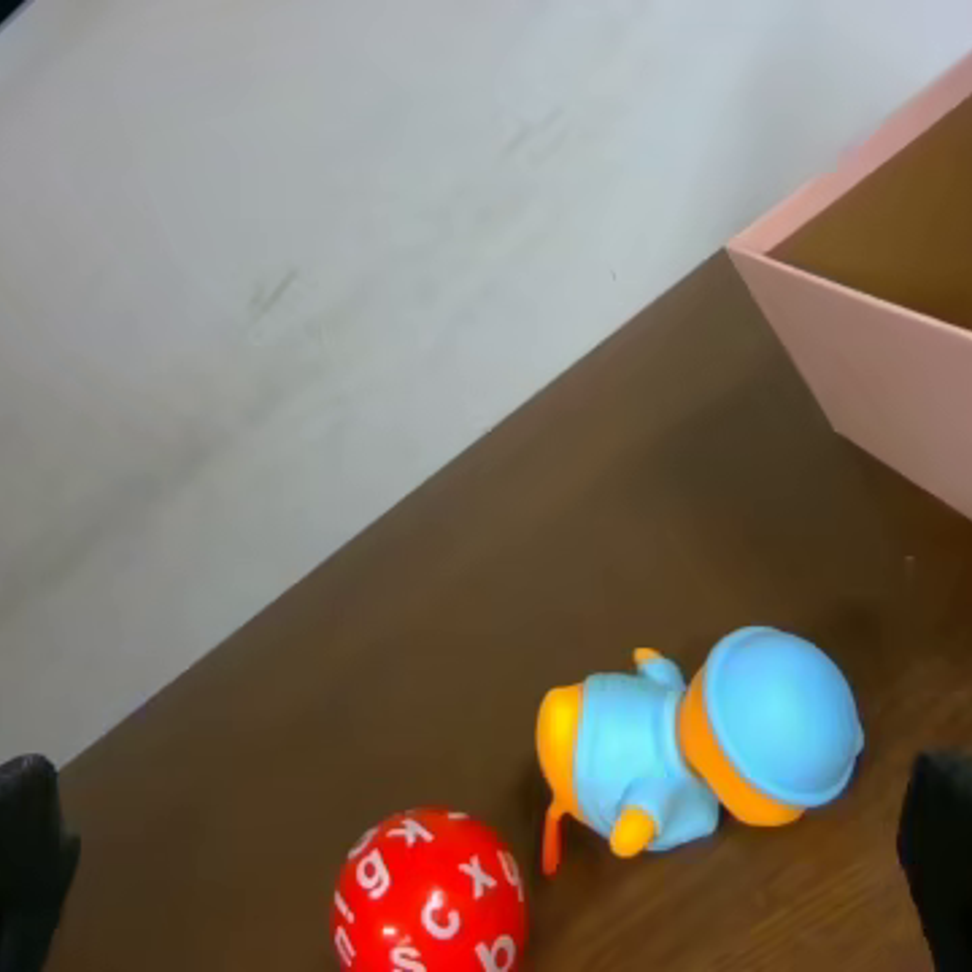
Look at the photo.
With the camera's rightward direction counted as positive, is the sideways correction the gripper needs to line up with the blue-orange duck toy negative or positive?
=> positive
If paper is unrolled rightward across the image from beyond both, which of the blue-orange duck toy or the red ball vanishes under it second?
=> the blue-orange duck toy
